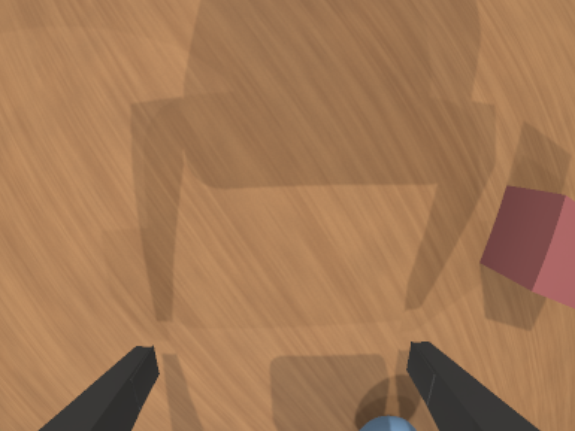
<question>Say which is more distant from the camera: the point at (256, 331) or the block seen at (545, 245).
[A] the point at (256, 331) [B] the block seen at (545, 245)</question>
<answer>A</answer>
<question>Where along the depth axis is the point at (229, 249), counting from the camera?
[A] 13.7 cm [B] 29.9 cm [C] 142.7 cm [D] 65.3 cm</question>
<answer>A</answer>
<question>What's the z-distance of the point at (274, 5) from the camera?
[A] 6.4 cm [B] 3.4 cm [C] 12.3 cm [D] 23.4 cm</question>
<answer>C</answer>
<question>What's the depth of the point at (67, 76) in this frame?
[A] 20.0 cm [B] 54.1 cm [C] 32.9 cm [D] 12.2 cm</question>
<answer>D</answer>
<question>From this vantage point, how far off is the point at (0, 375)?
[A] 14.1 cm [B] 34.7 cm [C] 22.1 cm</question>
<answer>A</answer>
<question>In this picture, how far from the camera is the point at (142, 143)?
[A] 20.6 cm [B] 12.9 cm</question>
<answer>B</answer>
